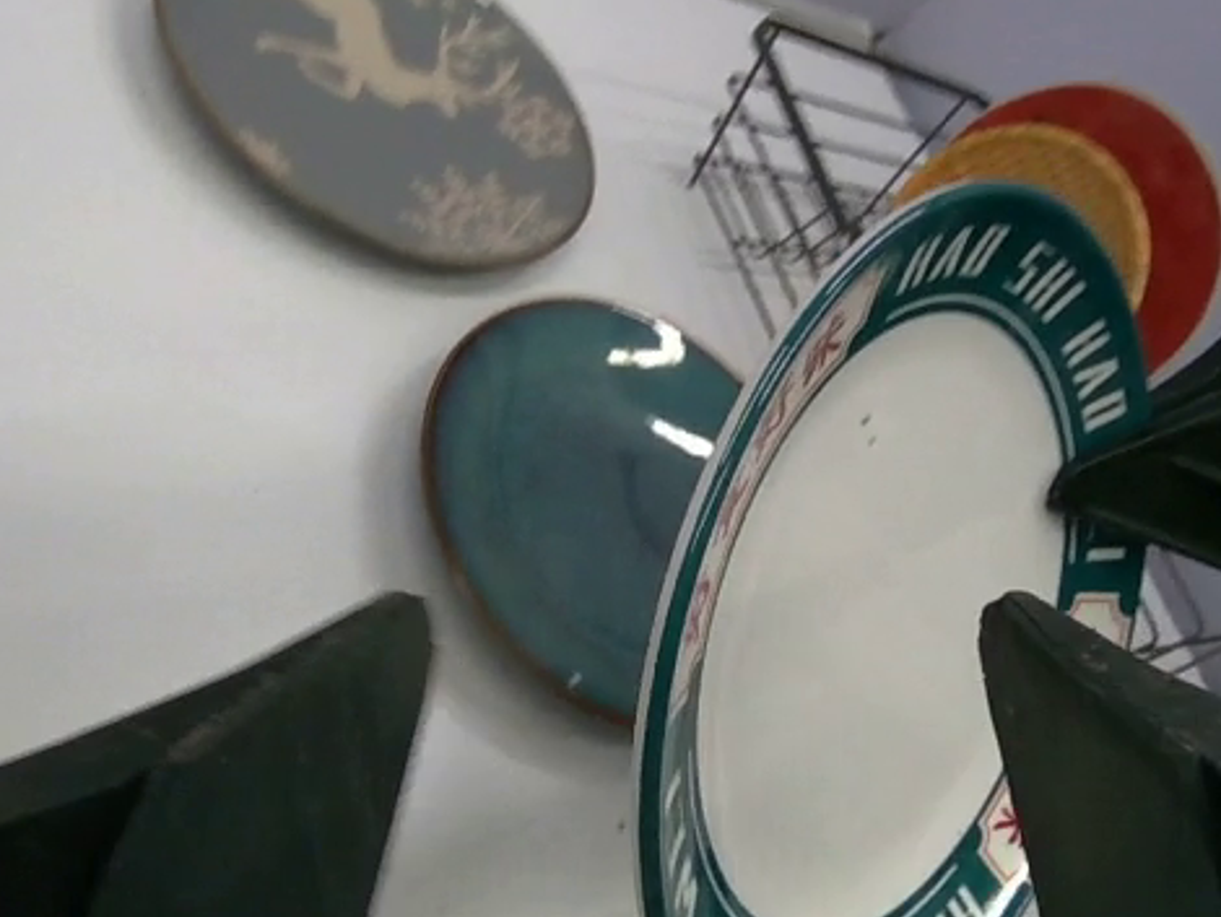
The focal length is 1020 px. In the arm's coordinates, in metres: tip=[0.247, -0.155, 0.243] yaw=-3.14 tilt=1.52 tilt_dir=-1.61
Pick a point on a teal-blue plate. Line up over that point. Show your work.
Teal-blue plate: at (572, 411)
Where the gripper would land: (683, 615)
Error right in the image ~ 0.083 m (measured in the arm's xy plane; from this camera angle, the point appears left of the landing spot)
Error up in the image ~ 0.226 m
Image right, in the arm's axes = (cos(yaw), sin(yaw)) = (cos(-3.14), sin(-3.14)) = (-1.000, -0.002)
Image up, in the arm's axes = (-sin(yaw), cos(yaw)) = (0.002, -1.000)
Move = error right * image right + error up * image up = 0.083 * (-1.000, -0.002) + 0.226 * (0.002, -1.000) = (-0.083, -0.226) m
New position = tip + move = (0.247, -0.155) + (-0.083, -0.226) = (0.164, -0.381) m
Distance to move = sqrt((-0.083)**2 + (-0.226)**2) = 0.241 m
Lined up to begin with (within 0.02 m)? 0.241 >= 0.02, so no
